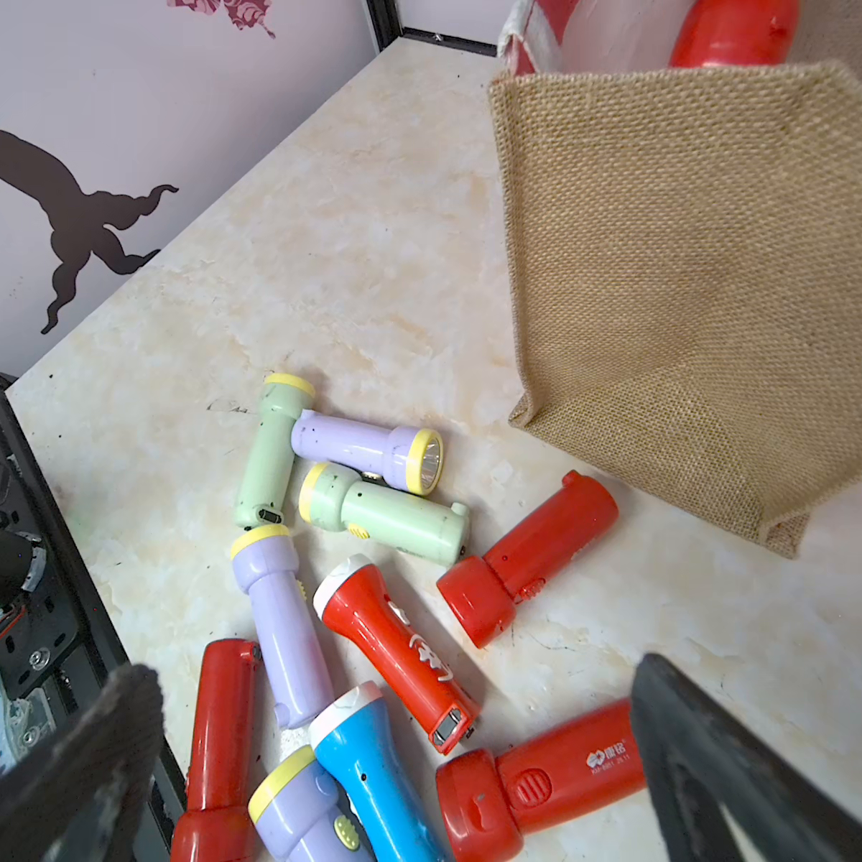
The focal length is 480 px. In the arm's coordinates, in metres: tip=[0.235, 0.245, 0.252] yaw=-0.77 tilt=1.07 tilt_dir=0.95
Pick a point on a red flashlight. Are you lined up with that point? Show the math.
Red flashlight: at (492, 582)
Spot straight below the gripper: (505, 737)
Gap right in the image ~ 0.005 m (measured in the arm's xy plane; from this camera angle, the point appears left of the landing spot)
Gap up in the image ~ 0.073 m
Image right, in the arm's axes = (cos(yaw), sin(yaw)) = (cos(-0.77), sin(-0.77)) = (0.718, -0.696)
Image up, in the arm's axes = (-sin(yaw), cos(yaw)) = (0.696, 0.718)
Move = gap right * image right + gap up * image up = 0.005 * (0.718, -0.696) + 0.073 * (0.696, 0.718) = (0.054, 0.049) m
New position = tip + move = (0.235, 0.245) + (0.054, 0.049) = (0.289, 0.294) m
Length of the move = sqrt(0.054**2 + 0.049**2) = 0.073 m
Lined up (within 0.02 m)? 0.073 >= 0.02, so no
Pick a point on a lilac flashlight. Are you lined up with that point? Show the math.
Lilac flashlight: at (401, 456)
Spot straight below the gripper: (505, 737)
Gap right in the image ~ -0.050 m
Gap up in the image ~ 0.158 m
Image right, in the arm's axes = (cos(yaw), sin(yaw)) = (cos(-0.77), sin(-0.77)) = (0.718, -0.696)
Image up, in the arm's axes = (-sin(yaw), cos(yaw)) = (0.696, 0.718)
Move = gap right * image right + gap up * image up = -0.050 * (0.718, -0.696) + 0.158 * (0.696, 0.718) = (0.074, 0.148) m
New position = tip + move = (0.235, 0.245) + (0.074, 0.148) = (0.309, 0.393) m
Length of the move = sqrt(0.074**2 + 0.148**2) = 0.165 m
Lined up (within 0.02 m)? 0.165 >= 0.02, so no
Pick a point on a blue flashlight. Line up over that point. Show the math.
Blue flashlight: at (348, 731)
Spot straight below the gripper: (505, 737)
Gap right in the image ~ -0.083 m
Gap up in the image ~ 0.002 m
Image right, in the arm's axes = (cos(yaw), sin(yaw)) = (cos(-0.77), sin(-0.77)) = (0.718, -0.696)
Image up, in the arm's axes = (-sin(yaw), cos(yaw)) = (0.696, 0.718)
Move = gap right * image right + gap up * image up = -0.083 * (0.718, -0.696) + 0.002 * (0.696, 0.718) = (-0.058, 0.059) m
New position = tip + move = (0.235, 0.245) + (-0.058, 0.059) = (0.177, 0.304) m
Length of the move = sqrt((-0.058)**2 + 0.059**2) = 0.083 m
Lined up to begin with (within 0.02 m)? 0.083 >= 0.02, so no
